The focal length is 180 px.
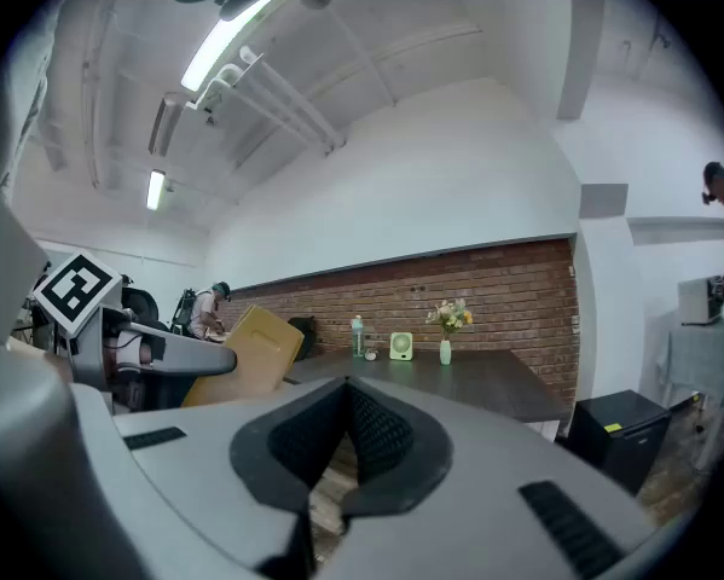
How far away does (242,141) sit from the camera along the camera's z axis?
1.762m

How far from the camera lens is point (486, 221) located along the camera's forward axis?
0.996 m

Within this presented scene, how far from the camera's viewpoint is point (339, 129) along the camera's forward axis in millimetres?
1730

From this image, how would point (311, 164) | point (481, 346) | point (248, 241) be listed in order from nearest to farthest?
point (481, 346)
point (311, 164)
point (248, 241)

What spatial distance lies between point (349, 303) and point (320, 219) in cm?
86.6

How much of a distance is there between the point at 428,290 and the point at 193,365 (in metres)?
1.319

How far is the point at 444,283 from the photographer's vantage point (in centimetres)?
122.6

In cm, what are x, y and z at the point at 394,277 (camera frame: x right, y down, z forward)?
(25.5, -9.9, 141.1)

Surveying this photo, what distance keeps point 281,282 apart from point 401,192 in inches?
64.87

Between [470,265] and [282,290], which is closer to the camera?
[470,265]

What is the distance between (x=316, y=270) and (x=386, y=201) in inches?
33.61

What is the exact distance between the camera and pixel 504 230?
937 millimetres

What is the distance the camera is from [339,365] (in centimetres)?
98.2

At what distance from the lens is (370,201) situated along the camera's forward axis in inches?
56.18

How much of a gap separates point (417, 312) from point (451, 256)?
1.523ft

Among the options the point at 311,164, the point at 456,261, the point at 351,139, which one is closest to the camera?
the point at 456,261

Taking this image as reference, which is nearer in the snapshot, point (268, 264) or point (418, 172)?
point (418, 172)

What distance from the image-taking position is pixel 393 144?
4.490 feet

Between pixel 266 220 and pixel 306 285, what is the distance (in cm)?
118.9

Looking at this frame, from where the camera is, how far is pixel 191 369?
0.367 feet

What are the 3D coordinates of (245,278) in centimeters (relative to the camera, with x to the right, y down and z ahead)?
(-165.7, -16.7, 232.8)

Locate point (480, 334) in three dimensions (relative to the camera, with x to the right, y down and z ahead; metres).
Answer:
(0.781, 0.288, 1.076)

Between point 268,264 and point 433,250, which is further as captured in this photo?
point 268,264
